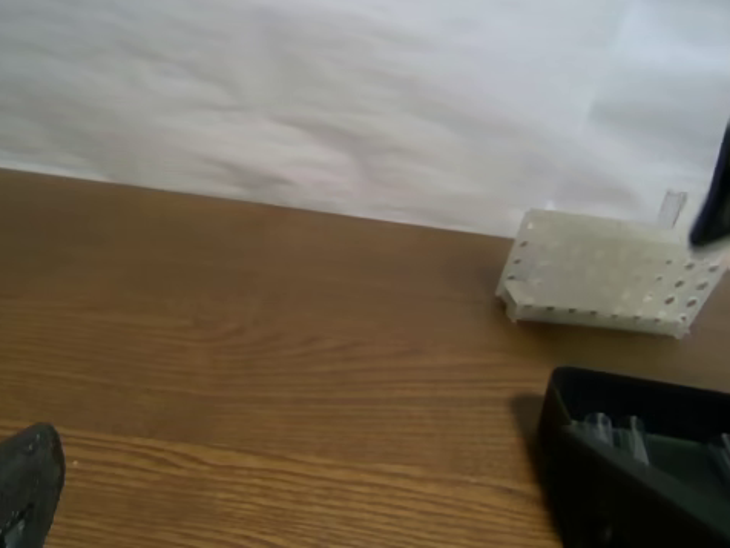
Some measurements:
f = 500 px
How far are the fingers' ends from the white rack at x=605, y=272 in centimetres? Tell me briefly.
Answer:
Something like 44.7 cm.
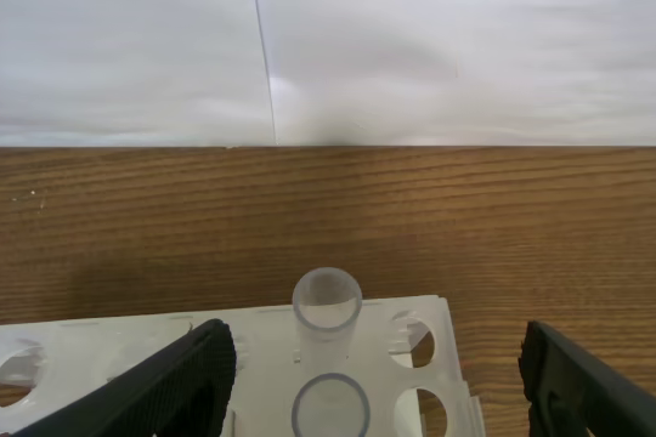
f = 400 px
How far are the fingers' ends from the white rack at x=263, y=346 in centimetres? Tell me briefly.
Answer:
Something like 4.9 cm.
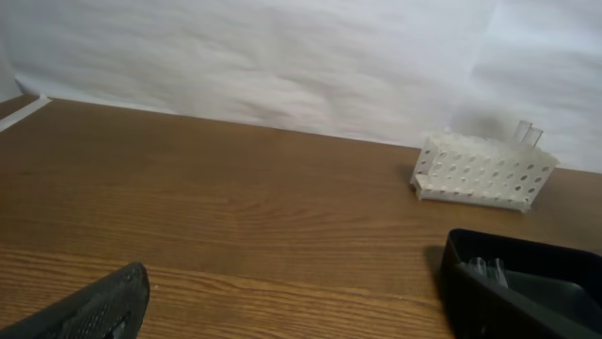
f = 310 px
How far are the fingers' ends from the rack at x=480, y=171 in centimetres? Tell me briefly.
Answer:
Something like 44.8 cm.
